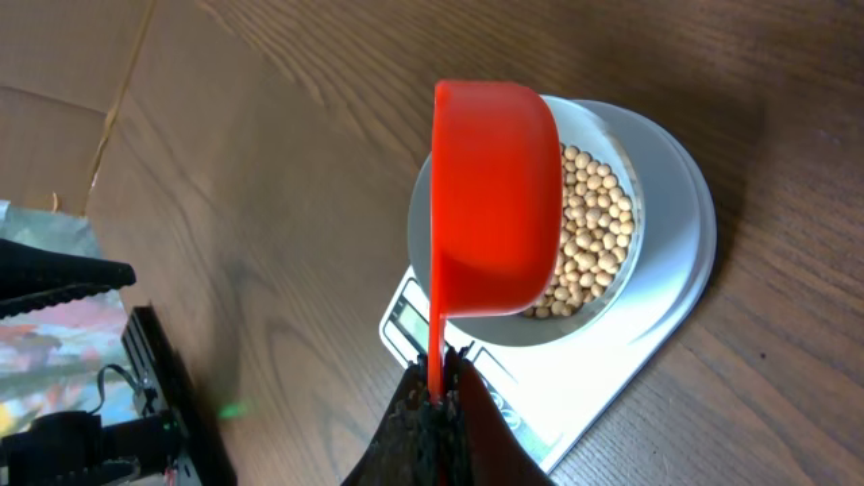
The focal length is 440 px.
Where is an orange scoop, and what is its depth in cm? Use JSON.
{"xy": [496, 149], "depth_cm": 9.5}
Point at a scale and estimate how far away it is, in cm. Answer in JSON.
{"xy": [556, 382], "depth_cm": 24.7}
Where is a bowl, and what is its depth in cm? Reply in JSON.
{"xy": [517, 331], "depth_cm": 21.8}
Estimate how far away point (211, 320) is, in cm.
51.4
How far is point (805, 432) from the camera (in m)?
0.200
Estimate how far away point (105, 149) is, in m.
0.778
